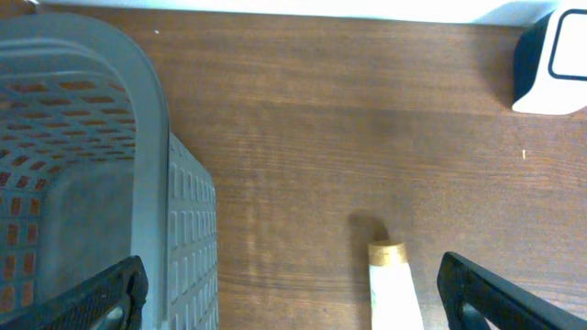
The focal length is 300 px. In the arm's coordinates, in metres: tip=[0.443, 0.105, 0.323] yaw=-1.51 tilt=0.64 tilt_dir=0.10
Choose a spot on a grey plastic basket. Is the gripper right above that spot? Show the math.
Grey plastic basket: at (108, 196)
Going straight down, the gripper lands at: (299, 233)
Gap right in the picture ≈ -0.277 m
Gap up in the picture ≈ 0.049 m
Picture right, in the arm's axes = (cos(yaw), sin(yaw)) = (cos(-1.51), sin(-1.51)) = (0.061, -0.998)
Picture up, in the arm's axes = (-sin(yaw), cos(yaw)) = (0.998, 0.061)
Move = gap right · picture right + gap up · picture up = -0.277 · (0.061, -0.998) + 0.049 · (0.998, 0.061) = (0.032, 0.279) m
Target = tip + move = (0.443, 0.105) + (0.032, 0.279) = (0.475, 0.384) m
Distance to move = √(0.032² + 0.279²) = 0.281 m
Lined up (within 0.02 m)? 0.281 ≥ 0.02, so no
